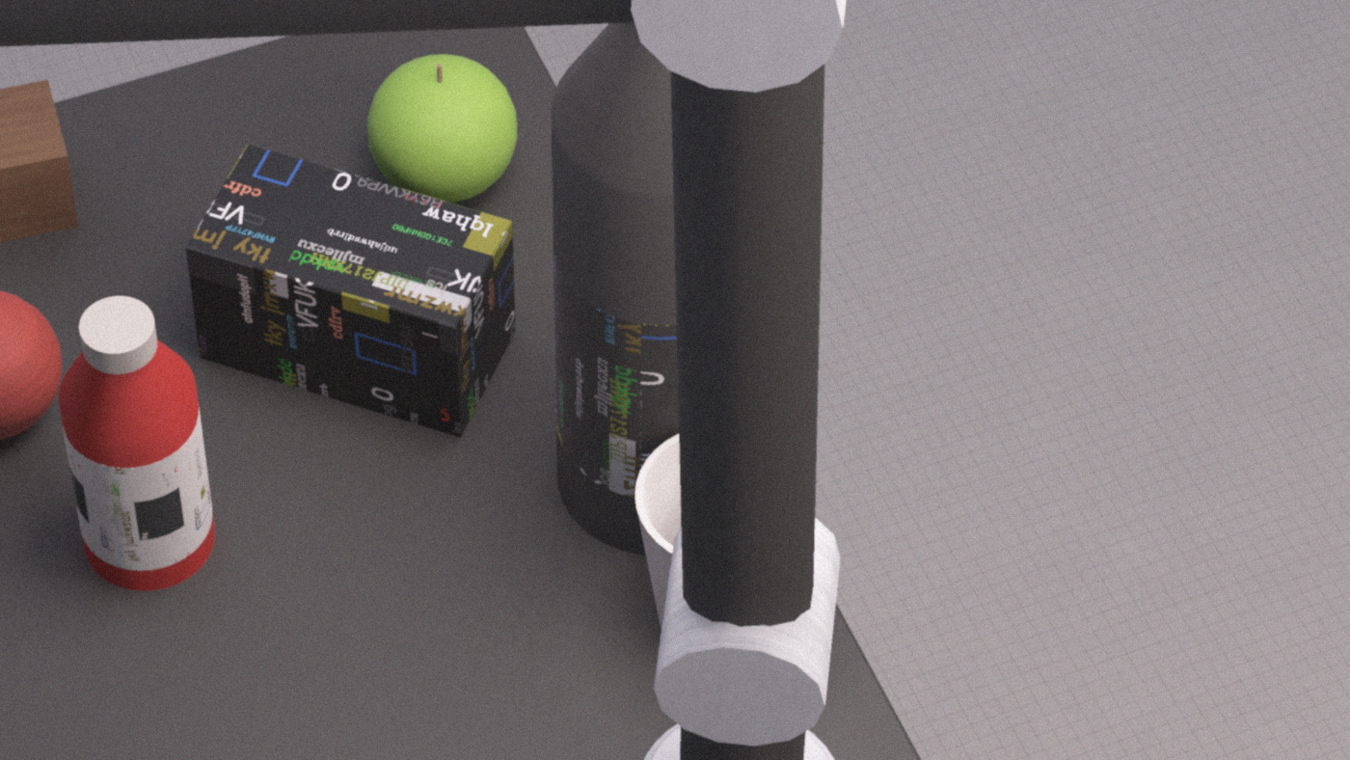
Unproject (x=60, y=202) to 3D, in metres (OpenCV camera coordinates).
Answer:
(-0.279, -0.081, 1.773)

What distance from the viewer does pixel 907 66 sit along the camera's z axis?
270.9 cm

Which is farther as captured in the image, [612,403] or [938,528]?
[938,528]

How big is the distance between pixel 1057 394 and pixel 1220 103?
0.288m

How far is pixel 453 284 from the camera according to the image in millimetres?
1670

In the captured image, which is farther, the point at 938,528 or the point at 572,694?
the point at 938,528

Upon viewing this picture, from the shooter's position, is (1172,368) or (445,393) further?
(1172,368)

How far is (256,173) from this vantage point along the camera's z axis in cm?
170.8

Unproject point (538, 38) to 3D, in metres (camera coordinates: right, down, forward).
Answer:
(-0.095, -0.238, 2.721)

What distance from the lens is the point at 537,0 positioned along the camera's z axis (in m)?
1.187

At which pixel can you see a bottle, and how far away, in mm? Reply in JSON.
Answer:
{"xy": [136, 450], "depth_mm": 1586}

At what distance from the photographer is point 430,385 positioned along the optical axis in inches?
66.64

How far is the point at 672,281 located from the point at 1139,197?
1.148 meters

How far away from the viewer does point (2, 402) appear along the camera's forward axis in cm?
167.2

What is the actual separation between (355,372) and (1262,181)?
42.93 inches

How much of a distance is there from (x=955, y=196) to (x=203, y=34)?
146.0 cm

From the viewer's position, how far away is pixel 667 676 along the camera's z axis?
144.5 cm

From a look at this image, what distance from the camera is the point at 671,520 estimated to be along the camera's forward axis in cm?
163.1
